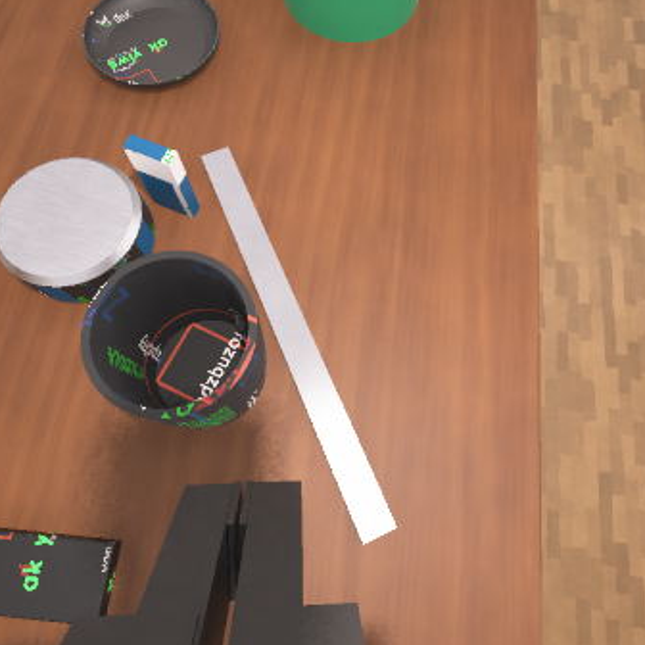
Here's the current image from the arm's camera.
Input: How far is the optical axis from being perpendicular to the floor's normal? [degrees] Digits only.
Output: 73
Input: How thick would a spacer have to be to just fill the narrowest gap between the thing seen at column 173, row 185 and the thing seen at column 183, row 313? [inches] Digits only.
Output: 2.5
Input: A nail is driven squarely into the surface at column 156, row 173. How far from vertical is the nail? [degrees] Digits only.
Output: 90
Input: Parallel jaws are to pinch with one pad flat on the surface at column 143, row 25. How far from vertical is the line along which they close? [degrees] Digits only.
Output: 0
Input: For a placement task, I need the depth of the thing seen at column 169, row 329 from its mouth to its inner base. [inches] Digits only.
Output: 3.3
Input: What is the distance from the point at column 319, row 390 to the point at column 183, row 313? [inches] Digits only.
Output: 3.5
